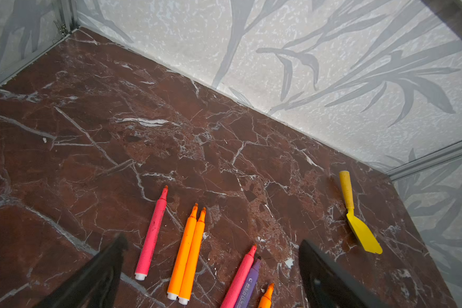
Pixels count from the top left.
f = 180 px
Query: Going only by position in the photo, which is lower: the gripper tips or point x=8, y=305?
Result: Point x=8, y=305
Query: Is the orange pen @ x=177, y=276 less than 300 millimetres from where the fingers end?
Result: Yep
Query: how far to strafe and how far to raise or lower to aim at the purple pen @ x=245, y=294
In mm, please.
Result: 53 millimetres right, 205 millimetres down
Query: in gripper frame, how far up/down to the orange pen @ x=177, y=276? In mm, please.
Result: 158 millimetres down
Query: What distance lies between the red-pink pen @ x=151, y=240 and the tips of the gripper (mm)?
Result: 182 millimetres
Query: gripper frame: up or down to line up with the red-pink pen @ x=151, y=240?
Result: Down
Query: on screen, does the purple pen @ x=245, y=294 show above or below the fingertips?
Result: Below
